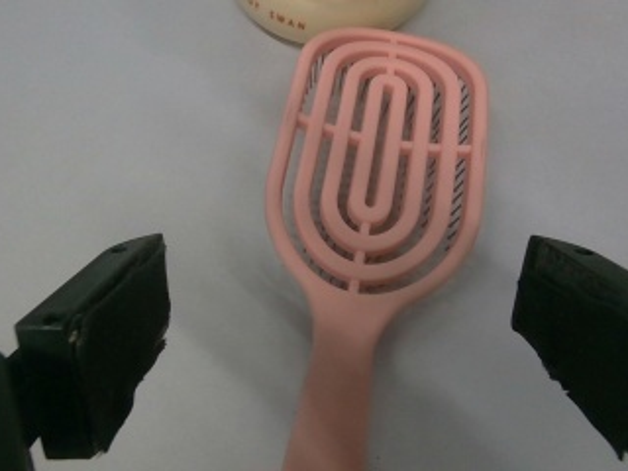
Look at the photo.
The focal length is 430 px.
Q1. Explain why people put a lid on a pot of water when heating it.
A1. A lid traps heat and steam, so the water boils faster.

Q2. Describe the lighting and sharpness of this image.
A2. Dim, slightly soft and grainy

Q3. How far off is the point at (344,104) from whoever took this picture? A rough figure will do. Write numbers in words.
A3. sixteen centimetres

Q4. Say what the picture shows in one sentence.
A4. A pink vented hairbrush lies on a pale surface between two dark gripper fingers, with part of a cream-coloured object at the top edge.

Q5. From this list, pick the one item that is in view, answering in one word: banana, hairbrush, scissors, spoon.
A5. Hairbrush

